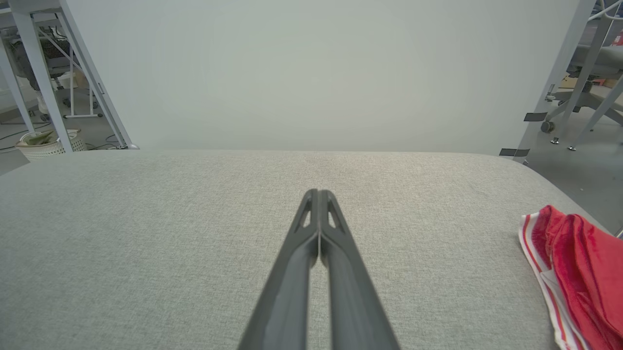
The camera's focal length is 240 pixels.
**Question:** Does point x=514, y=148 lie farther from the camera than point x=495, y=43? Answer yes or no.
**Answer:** yes

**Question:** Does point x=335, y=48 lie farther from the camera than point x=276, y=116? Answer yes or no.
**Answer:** no

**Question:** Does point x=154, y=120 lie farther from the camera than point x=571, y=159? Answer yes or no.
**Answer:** no

